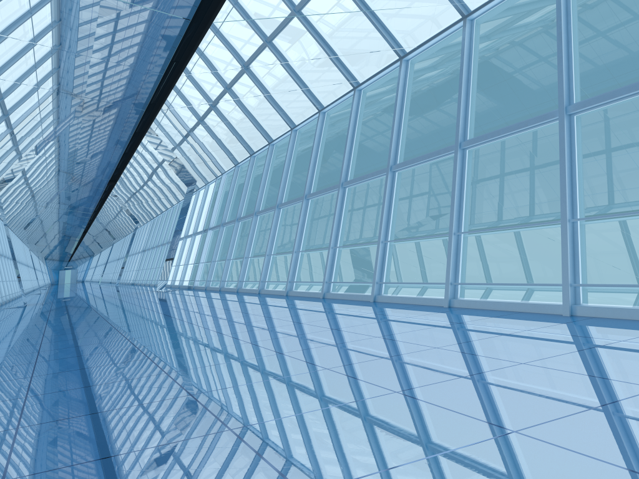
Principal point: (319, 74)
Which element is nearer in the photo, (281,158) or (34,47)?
(34,47)

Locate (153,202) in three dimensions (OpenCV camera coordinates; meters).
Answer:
(-8.42, 6.48, 26.85)

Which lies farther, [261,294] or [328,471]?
[261,294]

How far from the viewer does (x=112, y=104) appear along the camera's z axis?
9.46m

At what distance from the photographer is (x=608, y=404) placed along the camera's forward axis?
2.57 meters

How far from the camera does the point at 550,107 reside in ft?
174

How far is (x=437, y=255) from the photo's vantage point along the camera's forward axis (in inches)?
1605

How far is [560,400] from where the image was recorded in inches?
107

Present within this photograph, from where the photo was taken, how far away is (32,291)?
114 feet

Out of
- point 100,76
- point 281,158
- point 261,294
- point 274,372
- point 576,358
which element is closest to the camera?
point 576,358

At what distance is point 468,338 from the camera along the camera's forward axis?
15.3ft

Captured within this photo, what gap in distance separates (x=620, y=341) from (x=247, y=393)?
110 inches

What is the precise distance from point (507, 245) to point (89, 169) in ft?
131

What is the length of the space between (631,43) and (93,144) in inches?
2295

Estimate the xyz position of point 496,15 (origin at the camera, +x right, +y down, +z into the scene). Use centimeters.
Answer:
(1838, -620, 5489)

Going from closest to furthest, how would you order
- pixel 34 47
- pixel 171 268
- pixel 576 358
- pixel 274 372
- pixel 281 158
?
pixel 576 358, pixel 274 372, pixel 34 47, pixel 171 268, pixel 281 158

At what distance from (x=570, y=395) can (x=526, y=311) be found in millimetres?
3500

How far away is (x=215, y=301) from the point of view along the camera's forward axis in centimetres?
1236

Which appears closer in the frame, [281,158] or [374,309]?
[374,309]

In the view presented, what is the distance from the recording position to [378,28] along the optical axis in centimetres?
838

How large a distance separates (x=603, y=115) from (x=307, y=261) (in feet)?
123

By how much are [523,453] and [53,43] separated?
707 cm

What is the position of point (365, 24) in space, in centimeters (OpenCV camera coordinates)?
(69, -77, 798)
